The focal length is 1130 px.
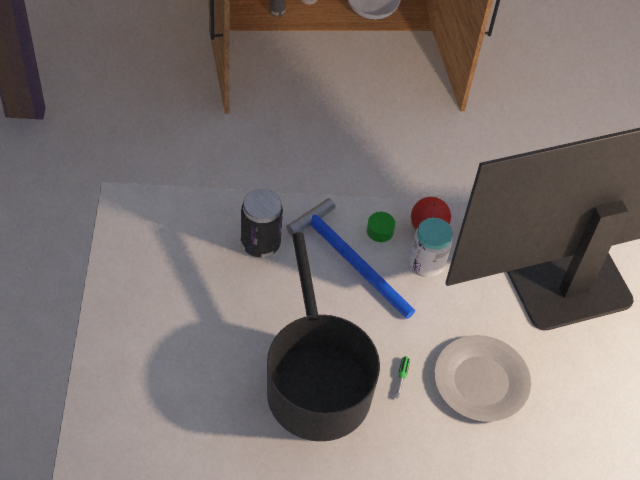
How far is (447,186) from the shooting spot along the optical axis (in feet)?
10.93

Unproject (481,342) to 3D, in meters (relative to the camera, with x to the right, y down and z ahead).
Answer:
(0.308, 0.195, 2.159)

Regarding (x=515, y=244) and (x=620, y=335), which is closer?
(x=515, y=244)

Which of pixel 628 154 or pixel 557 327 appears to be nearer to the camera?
pixel 628 154

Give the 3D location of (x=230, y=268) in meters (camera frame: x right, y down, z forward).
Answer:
(-0.176, 0.056, 2.234)

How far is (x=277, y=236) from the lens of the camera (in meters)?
2.21

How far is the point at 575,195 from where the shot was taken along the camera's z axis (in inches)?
77.72

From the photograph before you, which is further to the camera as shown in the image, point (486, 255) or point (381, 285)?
point (381, 285)

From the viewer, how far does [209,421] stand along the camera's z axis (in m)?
2.04

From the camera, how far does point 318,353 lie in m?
2.13

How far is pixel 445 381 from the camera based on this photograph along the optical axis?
2107 mm

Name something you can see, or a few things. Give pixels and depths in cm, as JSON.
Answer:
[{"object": "hammer", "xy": [348, 253], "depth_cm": 224.4}, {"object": "plate", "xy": [482, 378], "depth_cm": 212.5}]

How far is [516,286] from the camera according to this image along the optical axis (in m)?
2.24

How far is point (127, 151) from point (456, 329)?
1.48m

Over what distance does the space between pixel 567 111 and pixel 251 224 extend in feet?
5.53

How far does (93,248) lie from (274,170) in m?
1.15

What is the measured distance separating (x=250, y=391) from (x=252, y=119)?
1497mm

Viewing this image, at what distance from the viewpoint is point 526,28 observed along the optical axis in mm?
3736
